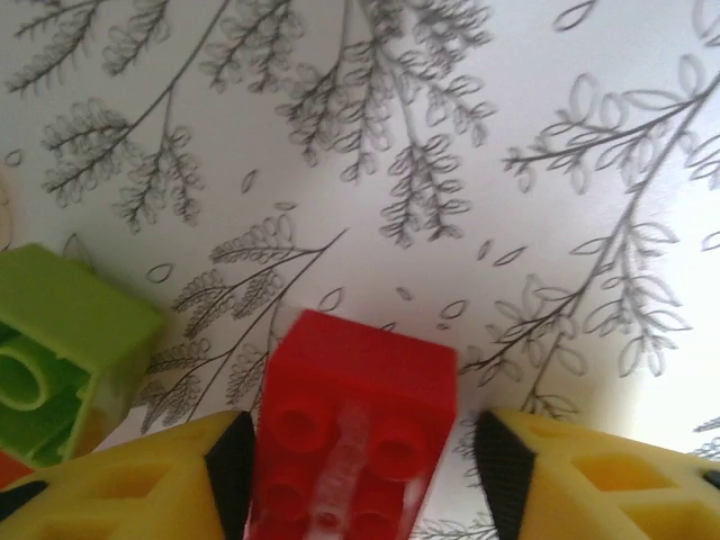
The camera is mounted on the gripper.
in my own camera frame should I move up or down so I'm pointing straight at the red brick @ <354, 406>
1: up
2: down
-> 1
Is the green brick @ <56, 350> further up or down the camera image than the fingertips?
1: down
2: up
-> 2
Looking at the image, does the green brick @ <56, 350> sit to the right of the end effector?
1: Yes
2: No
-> 2
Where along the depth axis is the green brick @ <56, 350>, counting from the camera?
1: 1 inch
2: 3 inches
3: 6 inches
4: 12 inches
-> 2
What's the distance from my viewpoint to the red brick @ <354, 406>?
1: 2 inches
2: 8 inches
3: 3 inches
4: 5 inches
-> 3
